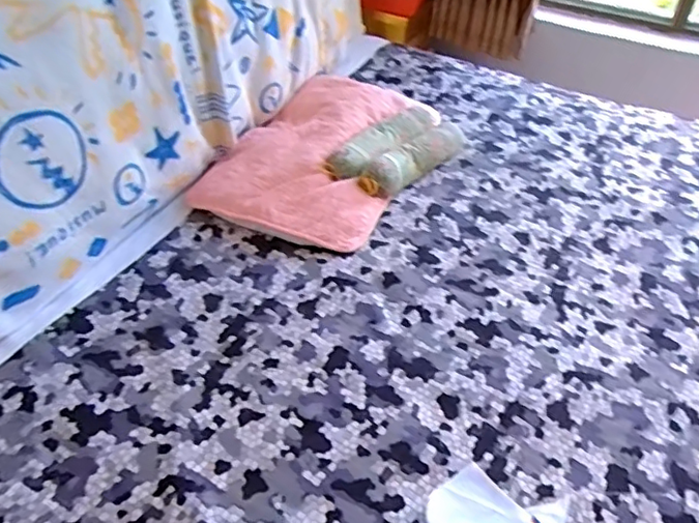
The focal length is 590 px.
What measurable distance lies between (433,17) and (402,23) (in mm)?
213

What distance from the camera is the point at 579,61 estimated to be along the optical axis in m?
2.38

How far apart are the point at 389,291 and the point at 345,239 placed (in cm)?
17.1

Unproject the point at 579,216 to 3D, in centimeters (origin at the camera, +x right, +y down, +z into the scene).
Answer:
(54.6, -10.5, 137.2)

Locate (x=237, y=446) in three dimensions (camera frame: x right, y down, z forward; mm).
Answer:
(-168, 281, 902)

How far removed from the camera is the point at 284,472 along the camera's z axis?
0.88 meters

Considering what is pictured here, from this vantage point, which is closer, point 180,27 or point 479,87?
point 180,27

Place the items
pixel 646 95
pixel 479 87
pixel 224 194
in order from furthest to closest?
1. pixel 646 95
2. pixel 479 87
3. pixel 224 194

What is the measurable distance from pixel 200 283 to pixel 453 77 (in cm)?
115.4

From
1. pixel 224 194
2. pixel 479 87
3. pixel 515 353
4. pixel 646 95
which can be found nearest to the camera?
pixel 515 353

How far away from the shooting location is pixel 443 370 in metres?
1.02

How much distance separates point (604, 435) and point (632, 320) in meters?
0.29

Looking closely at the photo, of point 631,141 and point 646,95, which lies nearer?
point 631,141

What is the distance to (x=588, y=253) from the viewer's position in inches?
50.01

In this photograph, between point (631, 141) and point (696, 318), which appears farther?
point (631, 141)

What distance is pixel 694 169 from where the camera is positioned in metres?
1.55

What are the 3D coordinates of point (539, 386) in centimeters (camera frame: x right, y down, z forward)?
(32.7, 21.6, 99.7)

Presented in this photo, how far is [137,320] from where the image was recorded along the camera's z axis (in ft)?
3.56

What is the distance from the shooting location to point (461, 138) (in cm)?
157.2

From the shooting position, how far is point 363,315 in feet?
3.67

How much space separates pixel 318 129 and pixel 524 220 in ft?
1.75

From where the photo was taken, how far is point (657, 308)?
114.9cm

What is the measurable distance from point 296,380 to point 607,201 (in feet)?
2.97
